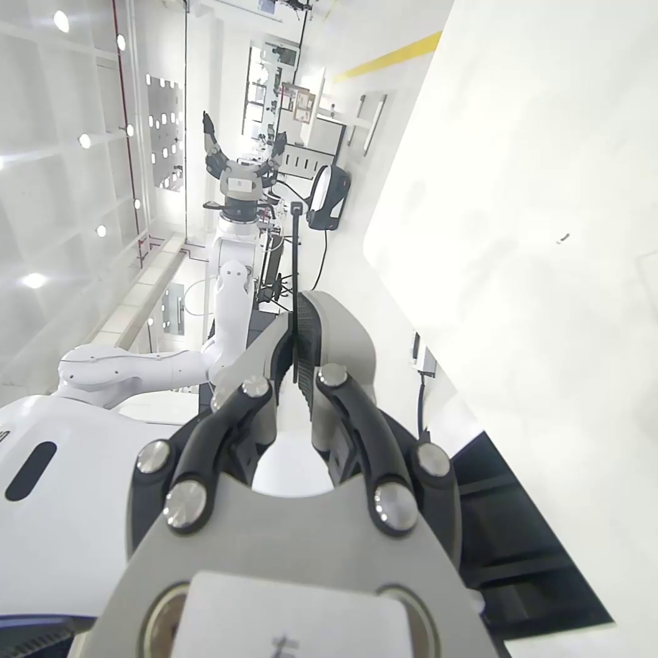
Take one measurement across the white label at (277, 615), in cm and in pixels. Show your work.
Physical span ≈ 3.6 cm
Endpoints: (182, 615), (408, 615)
Span in the image = 408 - 182 = 226 px
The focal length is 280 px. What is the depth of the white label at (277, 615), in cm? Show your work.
Depth = focal length × physical span / span in the image = 280 × 3.6 / 226 = 4.5 cm
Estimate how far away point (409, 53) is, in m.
2.058
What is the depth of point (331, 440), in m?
0.090
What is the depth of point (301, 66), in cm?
598.8
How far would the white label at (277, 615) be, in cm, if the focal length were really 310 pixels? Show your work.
Depth = focal length × physical span / span in the image = 310 × 3.6 / 226 = 4.9 cm
